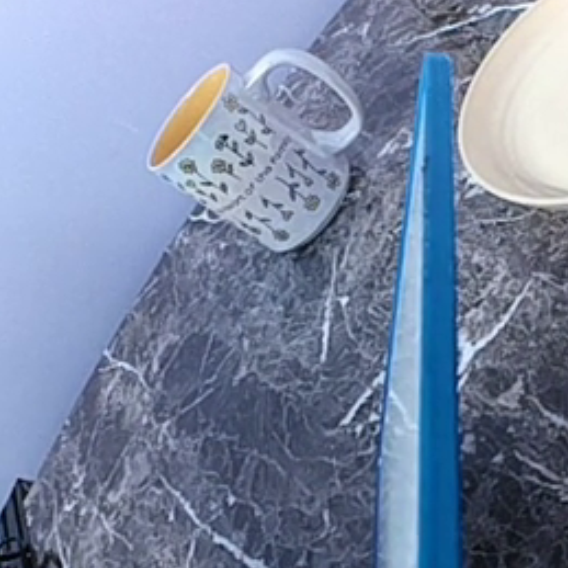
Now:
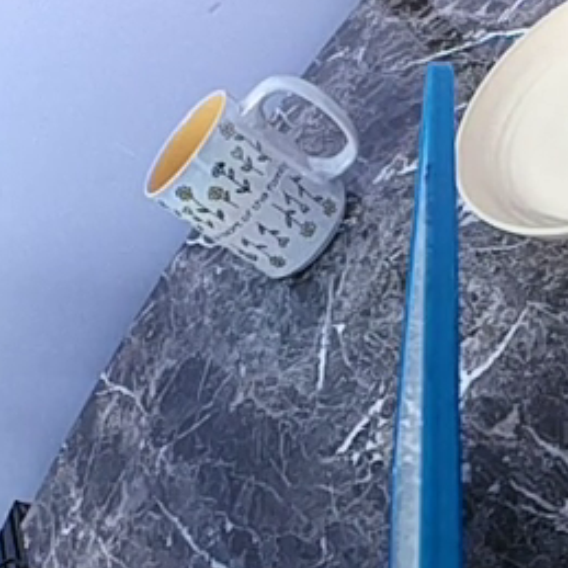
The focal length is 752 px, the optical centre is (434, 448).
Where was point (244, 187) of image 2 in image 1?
[248, 160]
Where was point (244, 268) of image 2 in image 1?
[248, 243]
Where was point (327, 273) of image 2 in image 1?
[331, 246]
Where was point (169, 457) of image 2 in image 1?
[172, 431]
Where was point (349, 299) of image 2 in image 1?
[353, 272]
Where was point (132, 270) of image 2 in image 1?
[136, 247]
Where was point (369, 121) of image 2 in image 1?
[374, 96]
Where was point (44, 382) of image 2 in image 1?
[47, 359]
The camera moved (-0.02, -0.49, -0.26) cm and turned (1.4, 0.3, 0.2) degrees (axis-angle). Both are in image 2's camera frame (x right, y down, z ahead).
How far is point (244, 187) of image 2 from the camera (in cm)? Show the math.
Match in image 1: (248, 160)
Lens distortion: too large to triangulate
Estimated depth ≈ 45.0 cm
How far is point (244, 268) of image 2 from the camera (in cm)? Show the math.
Match in image 1: (248, 243)
Lens distortion: too large to triangulate
Estimated depth ≈ 58.4 cm
